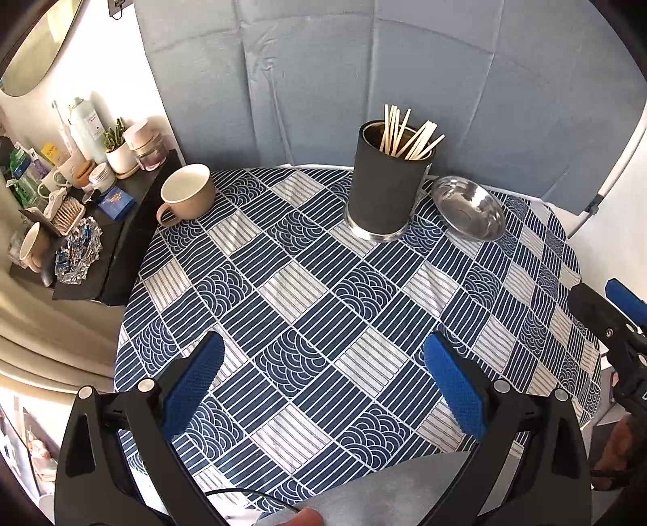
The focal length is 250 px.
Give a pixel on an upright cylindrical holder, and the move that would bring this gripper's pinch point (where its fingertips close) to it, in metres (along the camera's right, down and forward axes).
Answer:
(385, 189), offset (0.085, -0.133, 0.184)

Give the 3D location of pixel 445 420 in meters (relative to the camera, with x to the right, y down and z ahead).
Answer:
(0.168, 0.213, 0.258)

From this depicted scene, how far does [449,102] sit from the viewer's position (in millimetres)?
323

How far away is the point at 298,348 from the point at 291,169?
353mm

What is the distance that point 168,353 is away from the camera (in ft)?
0.971

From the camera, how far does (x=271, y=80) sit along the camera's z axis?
319 millimetres

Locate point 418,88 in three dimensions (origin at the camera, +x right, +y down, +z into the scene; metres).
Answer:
(0.158, -0.288, 0.312)

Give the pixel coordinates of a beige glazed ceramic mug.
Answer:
(187, 194)

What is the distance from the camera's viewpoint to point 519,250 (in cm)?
40.4

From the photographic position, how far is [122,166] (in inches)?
14.34

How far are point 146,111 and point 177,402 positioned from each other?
0.536 m

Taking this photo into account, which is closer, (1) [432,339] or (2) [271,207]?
(1) [432,339]

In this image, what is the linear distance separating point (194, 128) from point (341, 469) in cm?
61.1

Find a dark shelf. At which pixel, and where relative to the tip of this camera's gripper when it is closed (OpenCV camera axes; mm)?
(121,226), offset (-350, -100, 196)

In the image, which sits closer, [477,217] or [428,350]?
[428,350]

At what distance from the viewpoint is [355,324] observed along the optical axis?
332mm

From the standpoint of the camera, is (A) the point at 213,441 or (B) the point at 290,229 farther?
(B) the point at 290,229

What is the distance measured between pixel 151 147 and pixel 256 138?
221mm

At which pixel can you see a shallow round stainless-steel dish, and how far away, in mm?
(469, 208), 440 mm

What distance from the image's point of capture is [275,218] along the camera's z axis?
1.378 feet

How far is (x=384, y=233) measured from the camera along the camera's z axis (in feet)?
1.292
